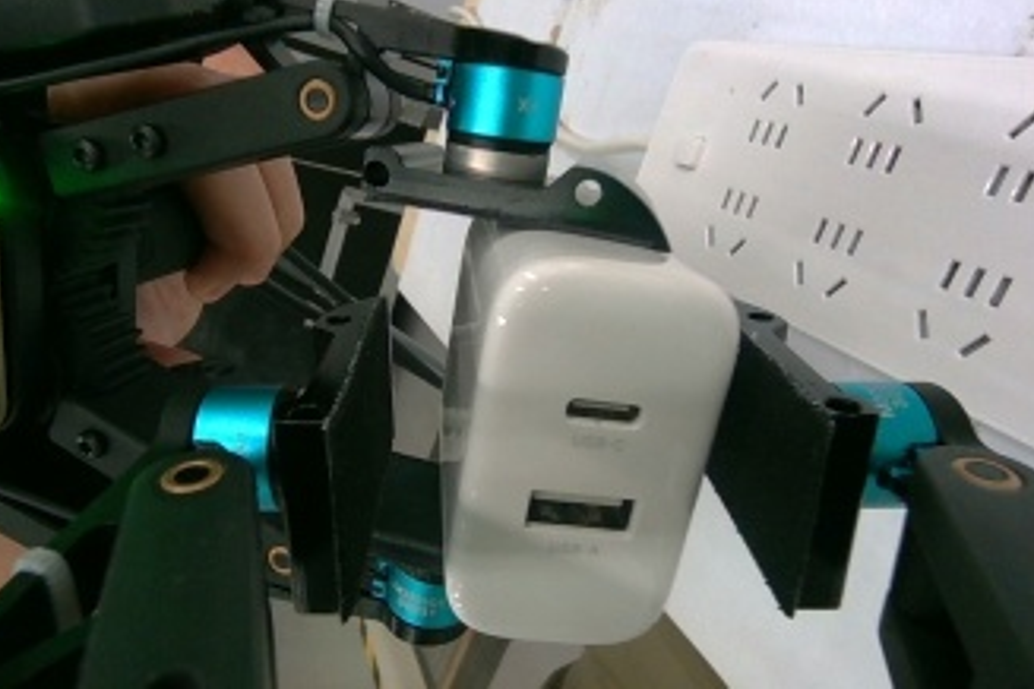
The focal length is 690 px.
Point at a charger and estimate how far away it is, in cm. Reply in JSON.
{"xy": [583, 437], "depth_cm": 6.2}
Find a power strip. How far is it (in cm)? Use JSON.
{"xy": [905, 169], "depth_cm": 19.1}
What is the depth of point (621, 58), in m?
0.37
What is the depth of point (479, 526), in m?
0.07
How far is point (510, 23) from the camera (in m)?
0.49
